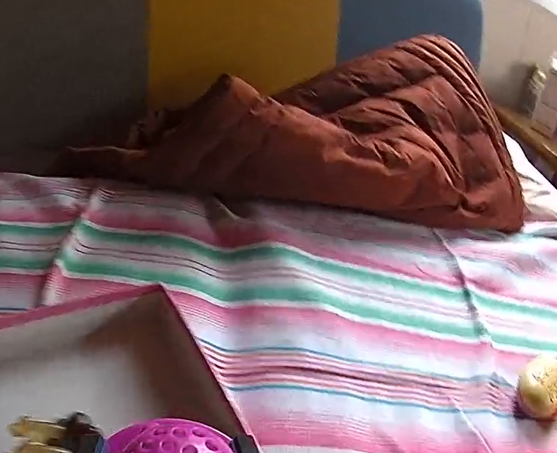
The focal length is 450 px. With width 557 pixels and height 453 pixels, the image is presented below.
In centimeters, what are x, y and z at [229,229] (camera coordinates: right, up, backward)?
(-4.2, -0.3, -39.3)

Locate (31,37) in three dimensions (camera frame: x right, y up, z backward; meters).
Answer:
(-0.484, 0.433, -0.797)

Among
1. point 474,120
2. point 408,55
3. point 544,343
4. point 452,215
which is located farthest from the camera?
point 408,55

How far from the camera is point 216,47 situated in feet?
2.873

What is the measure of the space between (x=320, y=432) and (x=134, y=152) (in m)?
0.294

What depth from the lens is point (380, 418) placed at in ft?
0.836

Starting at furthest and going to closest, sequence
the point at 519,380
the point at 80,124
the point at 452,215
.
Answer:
1. the point at 80,124
2. the point at 452,215
3. the point at 519,380

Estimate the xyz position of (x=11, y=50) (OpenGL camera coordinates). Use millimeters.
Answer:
(-533, 414, -796)

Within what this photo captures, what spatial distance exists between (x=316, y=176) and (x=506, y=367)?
23.3 cm

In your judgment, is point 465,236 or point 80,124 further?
point 80,124

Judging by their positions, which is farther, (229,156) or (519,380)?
(229,156)

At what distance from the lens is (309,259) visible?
14.67 inches

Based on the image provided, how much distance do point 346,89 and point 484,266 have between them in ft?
1.108

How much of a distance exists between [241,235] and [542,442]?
301mm

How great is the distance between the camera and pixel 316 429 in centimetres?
23.6

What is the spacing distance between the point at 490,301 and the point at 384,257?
0.116 meters

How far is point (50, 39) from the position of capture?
0.808 meters

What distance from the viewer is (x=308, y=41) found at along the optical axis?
0.897 m

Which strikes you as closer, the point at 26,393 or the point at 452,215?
the point at 26,393

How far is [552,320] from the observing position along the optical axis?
1.334 ft

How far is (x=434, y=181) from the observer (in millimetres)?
461

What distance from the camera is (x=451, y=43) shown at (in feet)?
2.253

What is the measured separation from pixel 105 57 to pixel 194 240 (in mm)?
661
